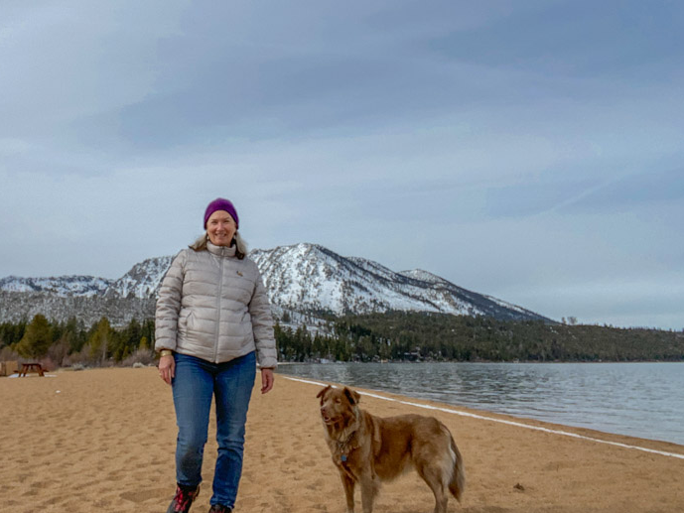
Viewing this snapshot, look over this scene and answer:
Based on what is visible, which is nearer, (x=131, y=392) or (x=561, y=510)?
(x=561, y=510)

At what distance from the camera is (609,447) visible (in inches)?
385

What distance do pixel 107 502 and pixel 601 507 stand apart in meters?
5.12

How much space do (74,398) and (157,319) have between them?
15.8 metres

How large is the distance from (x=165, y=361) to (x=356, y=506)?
9.07 feet

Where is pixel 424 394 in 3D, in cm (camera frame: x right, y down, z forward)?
(484, 814, 2885)

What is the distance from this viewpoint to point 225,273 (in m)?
3.94

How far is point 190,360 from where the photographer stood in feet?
12.0

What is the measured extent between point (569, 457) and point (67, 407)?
1311 centimetres

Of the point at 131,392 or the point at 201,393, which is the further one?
the point at 131,392

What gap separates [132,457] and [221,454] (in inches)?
179

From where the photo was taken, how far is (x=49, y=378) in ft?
94.6

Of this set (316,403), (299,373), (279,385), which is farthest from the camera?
(299,373)

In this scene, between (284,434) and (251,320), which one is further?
(284,434)

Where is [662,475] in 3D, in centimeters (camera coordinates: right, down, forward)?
(465, 319, 710)

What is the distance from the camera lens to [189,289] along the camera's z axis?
150 inches

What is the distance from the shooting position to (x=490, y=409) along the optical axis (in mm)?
20463

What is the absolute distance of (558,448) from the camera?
9365 millimetres

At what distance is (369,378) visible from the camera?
5109cm

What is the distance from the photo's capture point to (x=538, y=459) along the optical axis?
8214mm

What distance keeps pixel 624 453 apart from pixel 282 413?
854 centimetres

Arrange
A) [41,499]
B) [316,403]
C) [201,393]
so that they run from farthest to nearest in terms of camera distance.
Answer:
[316,403], [41,499], [201,393]

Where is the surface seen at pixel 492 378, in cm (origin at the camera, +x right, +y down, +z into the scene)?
(1642, 1336, 5340)
